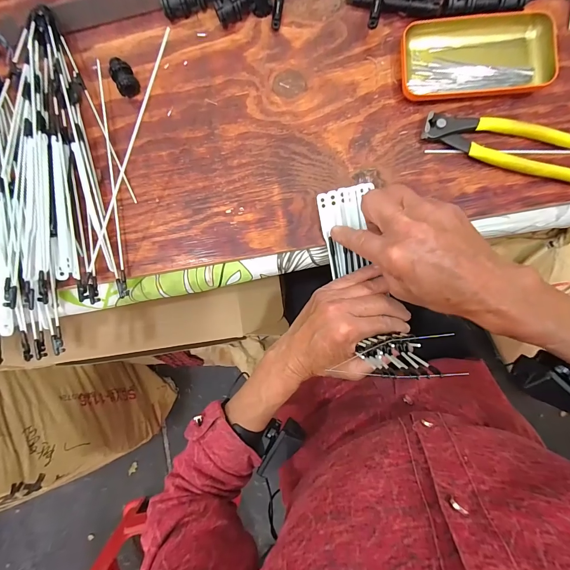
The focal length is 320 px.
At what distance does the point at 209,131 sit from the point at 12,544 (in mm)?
1711

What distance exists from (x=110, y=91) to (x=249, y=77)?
6.36 inches

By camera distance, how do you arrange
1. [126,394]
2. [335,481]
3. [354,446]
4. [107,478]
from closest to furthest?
[335,481] → [354,446] → [126,394] → [107,478]

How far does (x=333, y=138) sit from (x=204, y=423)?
1.118 feet

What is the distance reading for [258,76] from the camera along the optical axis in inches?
14.07

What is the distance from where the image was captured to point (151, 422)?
104.2 centimetres

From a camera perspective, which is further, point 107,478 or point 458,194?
point 107,478

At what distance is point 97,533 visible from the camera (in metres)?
1.155

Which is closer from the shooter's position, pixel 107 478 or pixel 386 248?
pixel 386 248

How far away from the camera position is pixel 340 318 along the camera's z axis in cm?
30.2

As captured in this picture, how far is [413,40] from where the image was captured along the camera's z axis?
1.121ft

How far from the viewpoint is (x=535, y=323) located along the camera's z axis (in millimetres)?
244

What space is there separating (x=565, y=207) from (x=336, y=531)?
0.384 meters

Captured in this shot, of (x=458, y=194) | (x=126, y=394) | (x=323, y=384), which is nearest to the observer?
(x=458, y=194)

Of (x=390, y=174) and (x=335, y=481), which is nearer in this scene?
(x=335, y=481)

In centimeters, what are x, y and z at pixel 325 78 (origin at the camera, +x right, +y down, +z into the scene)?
(4.3, -22.5, 35.3)

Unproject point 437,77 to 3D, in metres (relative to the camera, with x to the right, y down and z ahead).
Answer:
(0.162, -0.222, 0.347)

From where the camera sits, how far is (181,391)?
1133 millimetres

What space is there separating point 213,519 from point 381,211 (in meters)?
0.315

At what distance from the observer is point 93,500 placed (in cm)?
114.0

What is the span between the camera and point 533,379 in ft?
0.923

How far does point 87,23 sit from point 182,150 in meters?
0.194

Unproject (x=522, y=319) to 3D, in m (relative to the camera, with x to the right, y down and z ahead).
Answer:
(0.177, 0.026, 0.243)
